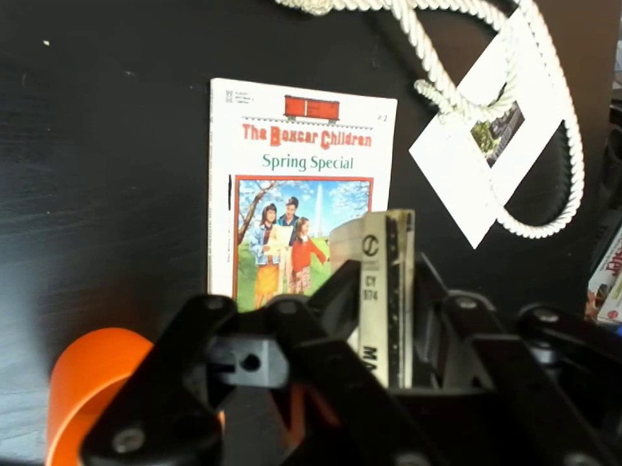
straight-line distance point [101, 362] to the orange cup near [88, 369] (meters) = 0.006
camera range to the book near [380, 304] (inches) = 6.2
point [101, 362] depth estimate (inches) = 8.9
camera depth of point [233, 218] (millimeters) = 292
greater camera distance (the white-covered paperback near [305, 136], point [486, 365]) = white-covered paperback near [305, 136]
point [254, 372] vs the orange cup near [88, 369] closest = point [254, 372]
